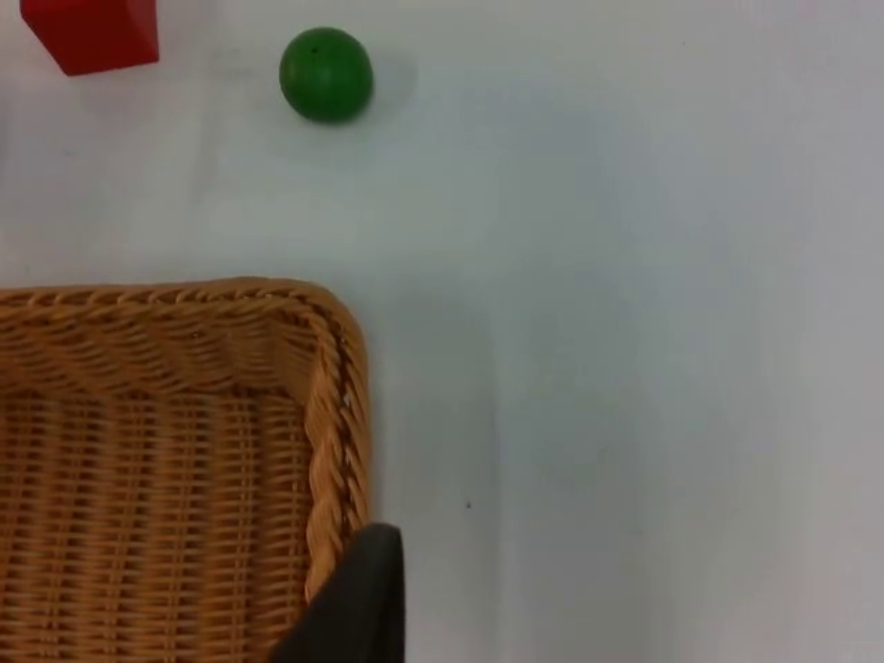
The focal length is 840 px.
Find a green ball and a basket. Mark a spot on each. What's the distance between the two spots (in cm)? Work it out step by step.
Green ball: at (326, 79), depth ≈ 40.0 cm
Basket: at (185, 421), depth ≈ 37.2 cm
Offset across the image ≈ 17.0 cm
Depth offset = 40.0 - 37.2 = 2.8 cm
Total distance = √(offset across the image² + depth offset²) = √(17.0² + 2.8²) = 17.2 cm
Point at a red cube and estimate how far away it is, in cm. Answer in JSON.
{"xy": [90, 35], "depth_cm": 41.7}
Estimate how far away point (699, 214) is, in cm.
40.5
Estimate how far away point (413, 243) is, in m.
0.41
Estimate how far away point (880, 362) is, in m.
0.38
